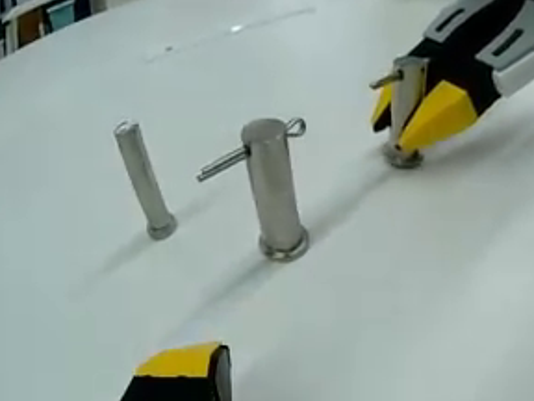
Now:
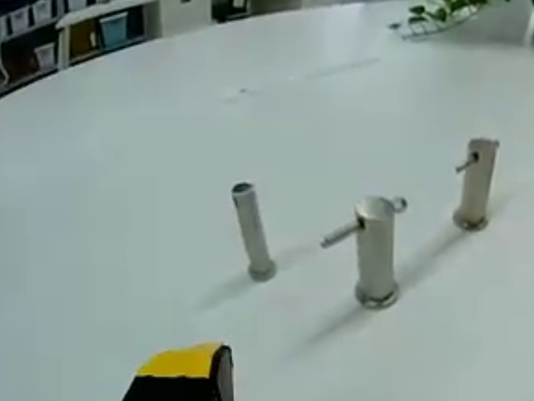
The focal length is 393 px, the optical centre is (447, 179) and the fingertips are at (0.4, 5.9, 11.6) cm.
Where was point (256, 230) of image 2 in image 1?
[148, 179]
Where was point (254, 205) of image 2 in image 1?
[142, 149]
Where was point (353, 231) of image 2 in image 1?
[239, 159]
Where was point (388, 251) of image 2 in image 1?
[285, 185]
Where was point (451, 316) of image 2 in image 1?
[373, 266]
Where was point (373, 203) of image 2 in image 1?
[262, 124]
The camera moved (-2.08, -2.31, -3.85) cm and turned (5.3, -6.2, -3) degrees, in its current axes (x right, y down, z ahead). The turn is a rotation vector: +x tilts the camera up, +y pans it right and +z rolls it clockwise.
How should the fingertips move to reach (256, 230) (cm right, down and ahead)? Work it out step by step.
Match in image 1: (148, 179)
Lens distortion: too large to triangulate
Depth ≈ 20.1 cm
Right of the camera ≈ -10.7 cm
Down from the camera ≈ 2.9 cm
From the fingertips = (right, down, depth) - fingertips = (-10.7, 2.9, 20.1) - (0.4, 5.9, 11.6) = (-11.1, -3.0, 8.5) cm
Between the fingers? no
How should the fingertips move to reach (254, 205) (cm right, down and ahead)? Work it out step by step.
Match in image 1: (142, 149)
Lens distortion: too large to triangulate
Depth ≈ 19.6 cm
Right of the camera ≈ -10.5 cm
Down from the camera ≈ 1.4 cm
From the fingertips = (right, down, depth) - fingertips = (-10.5, 1.4, 19.6) - (0.4, 5.9, 11.6) = (-10.9, -4.5, 8.0) cm
Between the fingers? no
